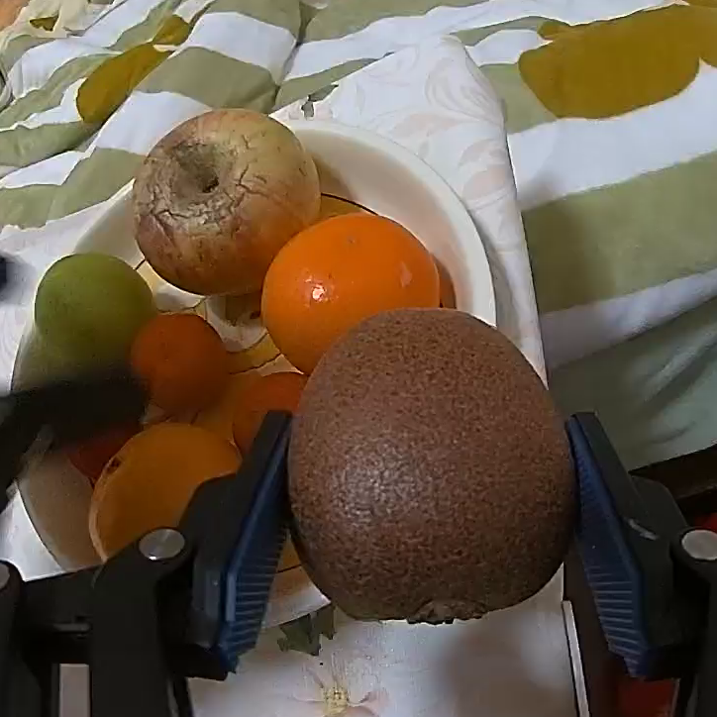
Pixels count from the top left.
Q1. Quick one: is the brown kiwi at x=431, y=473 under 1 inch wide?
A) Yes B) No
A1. B

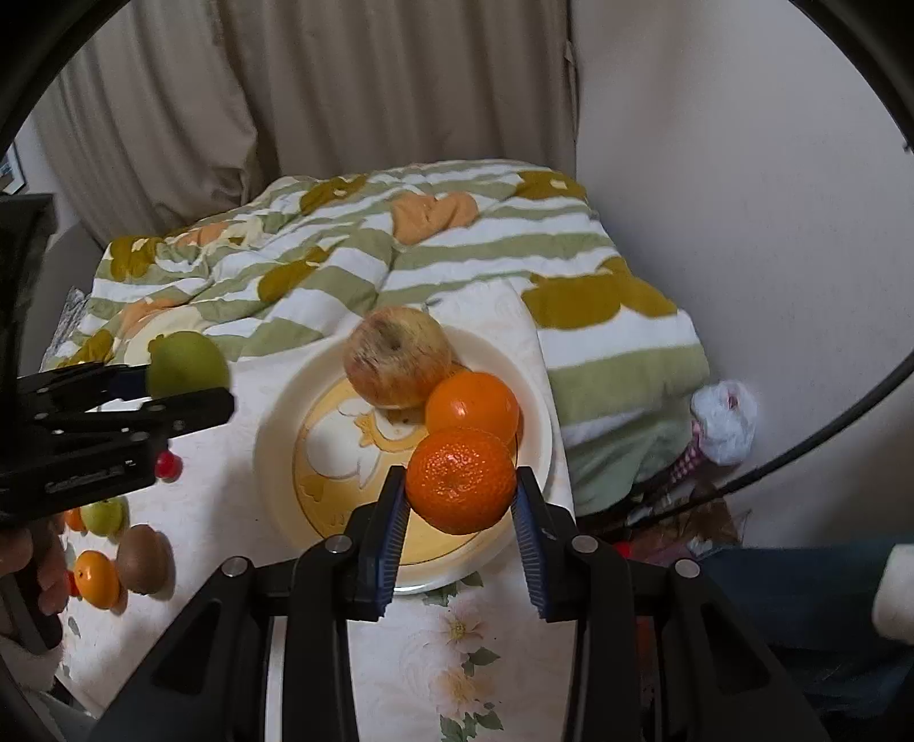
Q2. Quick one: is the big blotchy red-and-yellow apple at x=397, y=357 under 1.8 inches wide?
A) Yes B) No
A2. B

